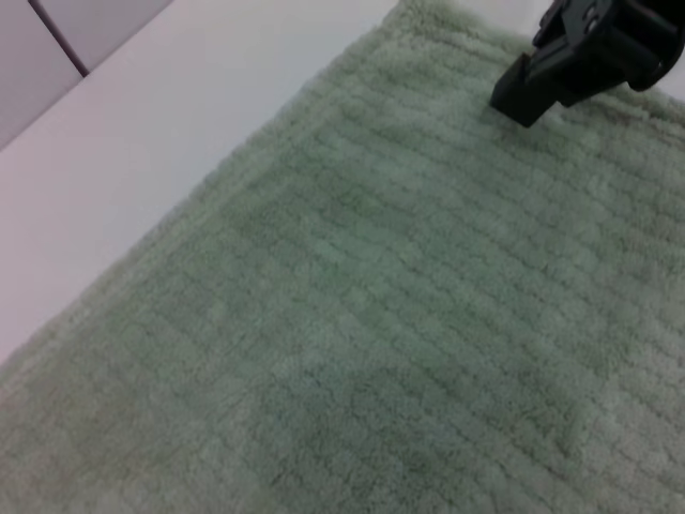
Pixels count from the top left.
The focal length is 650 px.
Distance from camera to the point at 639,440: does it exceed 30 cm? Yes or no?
No
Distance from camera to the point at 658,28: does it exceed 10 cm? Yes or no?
Yes
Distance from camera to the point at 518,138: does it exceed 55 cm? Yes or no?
No
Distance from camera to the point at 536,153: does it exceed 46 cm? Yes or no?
No
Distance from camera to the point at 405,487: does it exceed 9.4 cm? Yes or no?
Yes
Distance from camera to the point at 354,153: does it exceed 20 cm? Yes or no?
Yes
